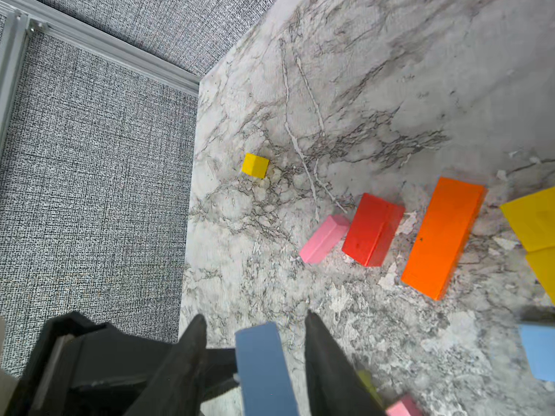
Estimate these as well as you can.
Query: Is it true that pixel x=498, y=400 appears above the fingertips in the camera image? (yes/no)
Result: No.
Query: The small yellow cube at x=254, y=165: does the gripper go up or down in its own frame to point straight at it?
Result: Down.
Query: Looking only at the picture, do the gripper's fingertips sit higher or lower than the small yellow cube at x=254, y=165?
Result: Lower.
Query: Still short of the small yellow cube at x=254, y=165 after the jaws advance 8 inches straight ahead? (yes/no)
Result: Yes.
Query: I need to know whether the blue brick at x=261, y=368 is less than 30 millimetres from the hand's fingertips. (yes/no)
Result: Yes.
